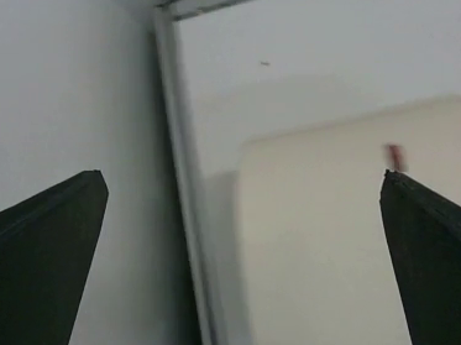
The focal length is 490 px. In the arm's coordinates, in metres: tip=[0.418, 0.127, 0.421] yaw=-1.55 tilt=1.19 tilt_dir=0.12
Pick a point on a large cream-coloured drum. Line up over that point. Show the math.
Large cream-coloured drum: pixel (323, 304)
Going straight down, the gripper lands at: (313, 230)
Offset right in the picture ≈ 0.004 m
Offset up in the picture ≈ -0.044 m
Picture right, in the arm's axes = (cos(yaw), sin(yaw)) = (cos(-1.55), sin(-1.55)) = (0.021, -1.000)
Picture up, in the arm's axes = (-sin(yaw), cos(yaw)) = (1.000, 0.021)
Move = offset right × picture right + offset up × picture up = 0.004 × (0.021, -1.000) + (-0.044) × (1.000, 0.021) = (-0.044, -0.005) m
Target = tip + move = (0.418, 0.127) + (-0.044, -0.005) = (0.374, 0.122) m
Length of the move = √((-0.044)² + (-0.005)²) = 0.044 m
Lined up already (within 0.02 m)? 0.044 ≥ 0.02, so no
